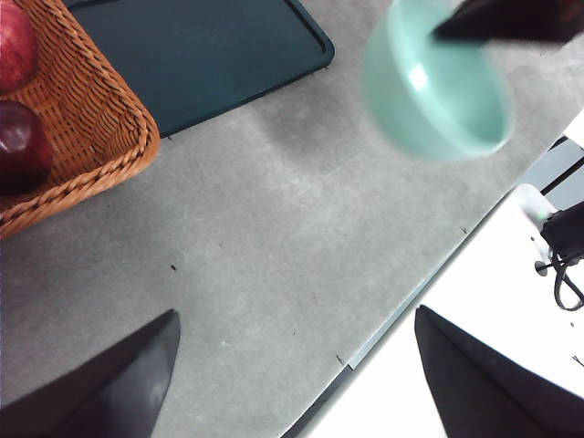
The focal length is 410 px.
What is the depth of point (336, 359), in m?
0.357
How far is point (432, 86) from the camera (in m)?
0.353
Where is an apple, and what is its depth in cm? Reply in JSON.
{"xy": [14, 46], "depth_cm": 28.5}
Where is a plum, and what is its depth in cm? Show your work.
Position in the image: (23, 146)
Opposite edges: (26, 106), (26, 192)
Size in pixels = 192 - 106 = 86 px
True size ≈ 5.9 cm
Depth = focal length * true size / size in pixels = 410 * 5.9 / 86 = 28.1 cm
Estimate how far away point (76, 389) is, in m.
0.080
